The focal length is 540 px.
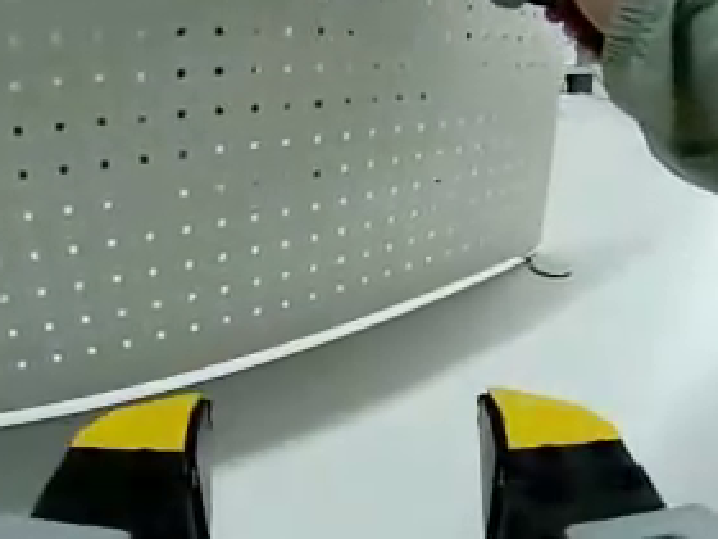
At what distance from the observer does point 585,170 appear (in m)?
0.984

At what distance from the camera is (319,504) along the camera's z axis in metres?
0.308

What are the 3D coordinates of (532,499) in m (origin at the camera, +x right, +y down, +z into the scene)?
(0.027, 0.037, 0.077)

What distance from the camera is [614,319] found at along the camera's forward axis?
50.4 centimetres

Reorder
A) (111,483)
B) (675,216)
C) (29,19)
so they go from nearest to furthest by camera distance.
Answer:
(111,483) → (29,19) → (675,216)

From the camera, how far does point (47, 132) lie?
26.5cm

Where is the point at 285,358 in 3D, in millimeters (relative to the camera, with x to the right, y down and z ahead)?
(-59, 74, 442)

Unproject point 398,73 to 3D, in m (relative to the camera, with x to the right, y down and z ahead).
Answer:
(0.032, -0.150, 0.400)

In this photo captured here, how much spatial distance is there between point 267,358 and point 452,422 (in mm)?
154

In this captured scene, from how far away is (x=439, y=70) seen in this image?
0.426 m

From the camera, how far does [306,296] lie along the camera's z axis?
43.4 cm

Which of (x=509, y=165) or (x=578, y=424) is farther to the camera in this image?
(x=509, y=165)

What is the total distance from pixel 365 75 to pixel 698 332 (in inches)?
16.24

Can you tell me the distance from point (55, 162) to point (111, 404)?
181 mm

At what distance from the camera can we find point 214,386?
399 mm

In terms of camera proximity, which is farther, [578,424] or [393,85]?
[393,85]

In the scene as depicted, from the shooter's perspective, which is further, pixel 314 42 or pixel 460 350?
pixel 460 350

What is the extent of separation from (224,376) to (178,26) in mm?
259

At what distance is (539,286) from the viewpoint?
0.571m

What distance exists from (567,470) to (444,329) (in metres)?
0.412

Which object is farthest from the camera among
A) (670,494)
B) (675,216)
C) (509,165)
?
(675,216)

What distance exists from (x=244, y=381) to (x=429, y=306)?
0.662ft

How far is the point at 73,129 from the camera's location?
274mm
